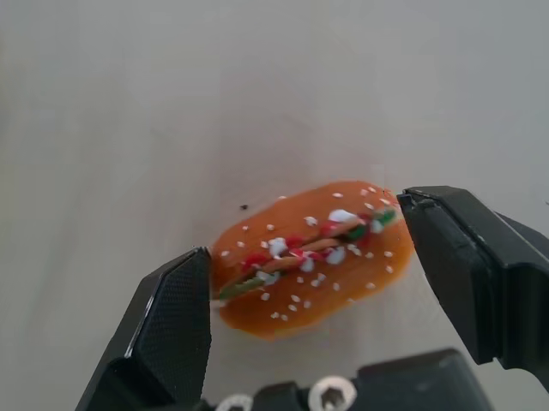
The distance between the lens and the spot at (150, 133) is 14.9 centimeters.
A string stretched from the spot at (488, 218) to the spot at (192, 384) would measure 7.3 centimeters.
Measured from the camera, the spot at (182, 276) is 8.9 centimeters away.
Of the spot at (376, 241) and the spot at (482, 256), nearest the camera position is the spot at (482, 256).
